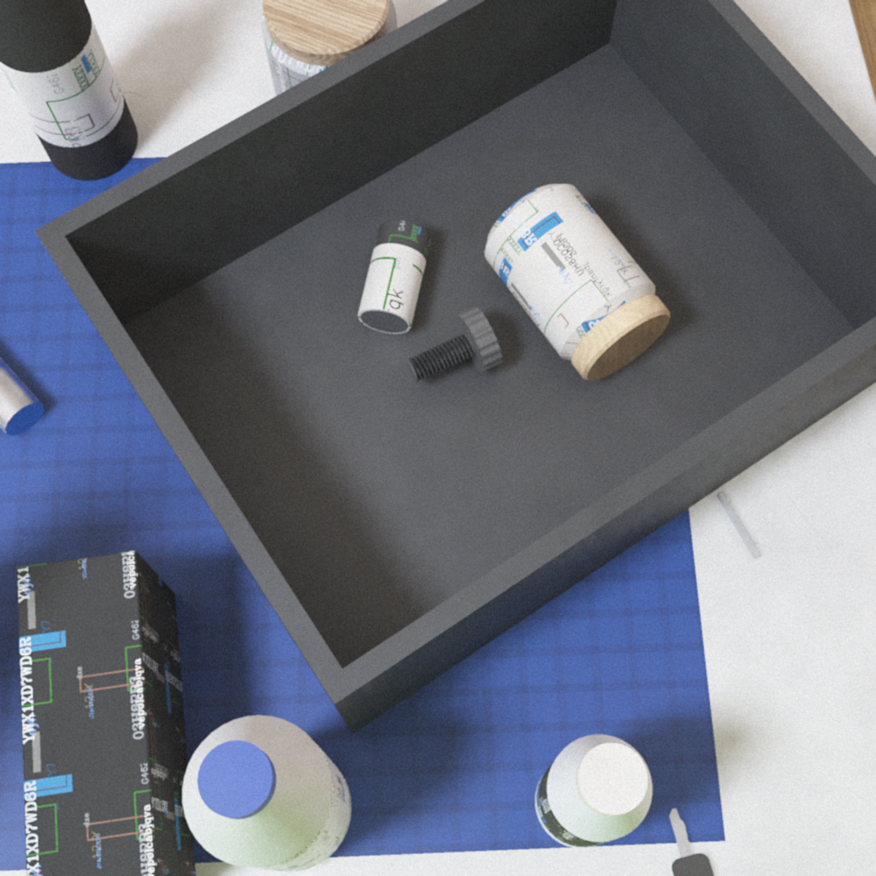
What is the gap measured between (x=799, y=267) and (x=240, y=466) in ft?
1.207

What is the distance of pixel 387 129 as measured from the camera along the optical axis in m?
0.776

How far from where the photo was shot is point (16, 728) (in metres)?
0.704

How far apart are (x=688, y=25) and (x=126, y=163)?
36.5 cm

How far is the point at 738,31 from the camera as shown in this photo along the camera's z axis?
0.714 m

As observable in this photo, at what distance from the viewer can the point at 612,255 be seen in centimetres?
72.5

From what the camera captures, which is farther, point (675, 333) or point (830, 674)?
point (675, 333)

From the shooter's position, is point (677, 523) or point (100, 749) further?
point (677, 523)

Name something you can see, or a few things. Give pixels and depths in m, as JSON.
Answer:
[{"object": "bottle", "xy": [594, 792], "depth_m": 0.545}, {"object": "jar", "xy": [575, 280], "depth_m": 0.718}]

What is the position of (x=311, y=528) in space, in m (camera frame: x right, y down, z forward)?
(-0.074, 0.053, 0.739)

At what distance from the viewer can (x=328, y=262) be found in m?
0.797

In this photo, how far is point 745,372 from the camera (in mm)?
770

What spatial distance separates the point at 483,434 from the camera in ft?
2.485

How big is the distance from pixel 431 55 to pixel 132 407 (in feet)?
0.902

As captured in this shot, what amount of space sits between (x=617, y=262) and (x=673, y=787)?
0.294 metres

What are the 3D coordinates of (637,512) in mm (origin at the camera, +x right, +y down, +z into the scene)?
(101, 38, 644)

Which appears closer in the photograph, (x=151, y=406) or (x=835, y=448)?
(x=151, y=406)

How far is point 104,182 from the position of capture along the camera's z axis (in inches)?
32.34
